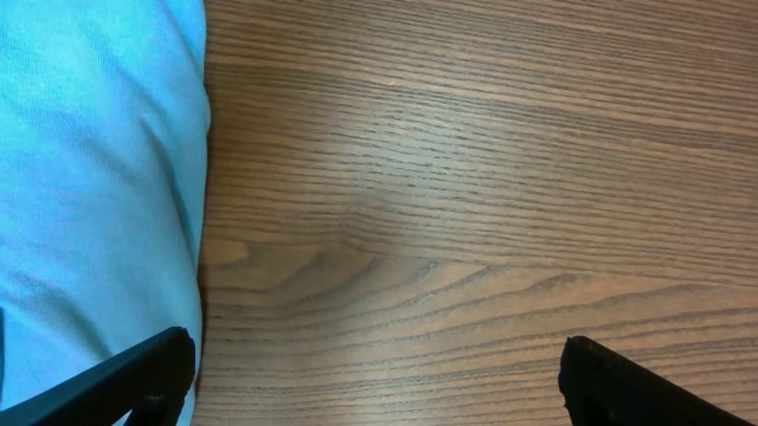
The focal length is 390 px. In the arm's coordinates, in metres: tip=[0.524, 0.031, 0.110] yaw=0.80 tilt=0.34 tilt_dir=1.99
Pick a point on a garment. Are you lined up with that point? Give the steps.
Garment: at (107, 116)
Spot straight below the gripper: (350, 246)
Error right in the image ≈ -0.109 m
Error up in the image ≈ 0.065 m
Image right, in the arm's axes = (cos(yaw), sin(yaw)) = (cos(0.80), sin(0.80)) = (0.697, 0.717)
Image up, in the arm's axes = (-sin(yaw), cos(yaw)) = (-0.717, 0.697)
Move = error right × image right + error up × image up = -0.109 × (0.697, 0.717) + 0.065 × (-0.717, 0.697) = (-0.123, -0.033) m
New position = tip + move = (0.524, 0.031) + (-0.123, -0.033) = (0.401, -0.002) m
Distance to move = √((-0.123)² + (-0.033)²) = 0.127 m
Lined up (within 0.02 m)? 0.127 ≥ 0.02, so no
